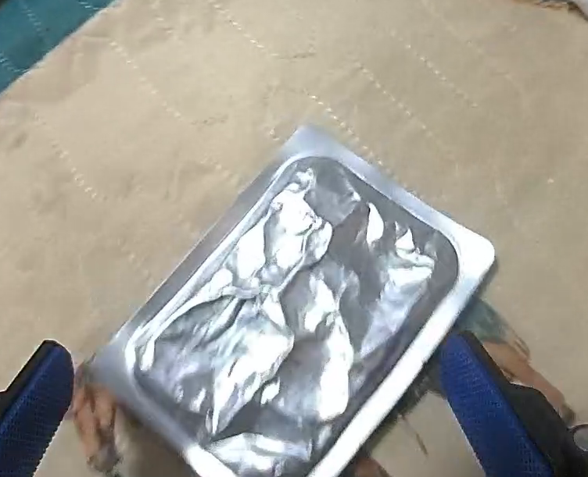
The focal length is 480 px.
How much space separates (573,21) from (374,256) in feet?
0.402

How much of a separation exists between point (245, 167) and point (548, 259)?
0.095 metres

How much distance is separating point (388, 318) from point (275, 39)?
0.321 feet

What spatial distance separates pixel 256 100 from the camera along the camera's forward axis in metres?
0.148

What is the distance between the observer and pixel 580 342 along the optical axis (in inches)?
4.77

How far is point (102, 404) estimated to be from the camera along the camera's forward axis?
0.126 m

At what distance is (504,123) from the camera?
0.462ft

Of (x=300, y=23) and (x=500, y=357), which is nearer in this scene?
(x=500, y=357)

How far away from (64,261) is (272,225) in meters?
0.066

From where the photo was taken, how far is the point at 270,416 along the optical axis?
4.45 inches

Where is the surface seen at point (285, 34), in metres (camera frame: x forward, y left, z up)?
(0.153, 0.002, 0.069)

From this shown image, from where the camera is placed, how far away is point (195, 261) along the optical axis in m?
0.130

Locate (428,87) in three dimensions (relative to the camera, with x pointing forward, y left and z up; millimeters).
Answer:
(146, -44, 48)

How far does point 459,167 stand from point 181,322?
9.1cm

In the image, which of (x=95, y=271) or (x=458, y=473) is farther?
(x=95, y=271)

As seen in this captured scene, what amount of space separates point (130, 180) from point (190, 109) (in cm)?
3.0

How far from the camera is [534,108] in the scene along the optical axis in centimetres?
14.1

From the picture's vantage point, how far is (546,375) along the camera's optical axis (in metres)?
0.120

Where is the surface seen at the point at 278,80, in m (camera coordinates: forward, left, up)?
(0.149, 0.005, 0.051)

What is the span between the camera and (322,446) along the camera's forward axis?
0.111 metres
